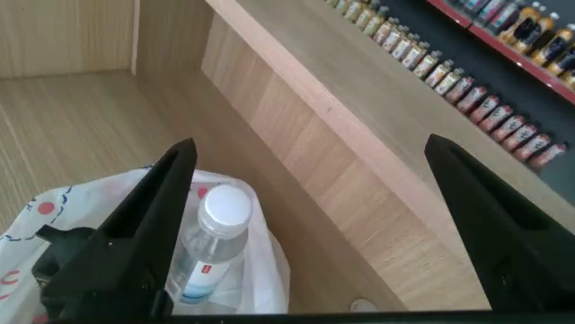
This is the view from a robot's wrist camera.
In terms of depth, which comes first from the camera: the surface at (17, 242) or the surface at (306, 310)?
(A) the surface at (306, 310)
(B) the surface at (17, 242)
-> (B)
Estimate the distance from the camera to the surface at (91, 213).
(A) 262 mm
(B) 186 mm
(C) 133 mm
-> (A)
Please give distance of the surface at (91, 213) from the surface at (17, 242).
(A) 105 mm
(B) 57 mm
-> (B)
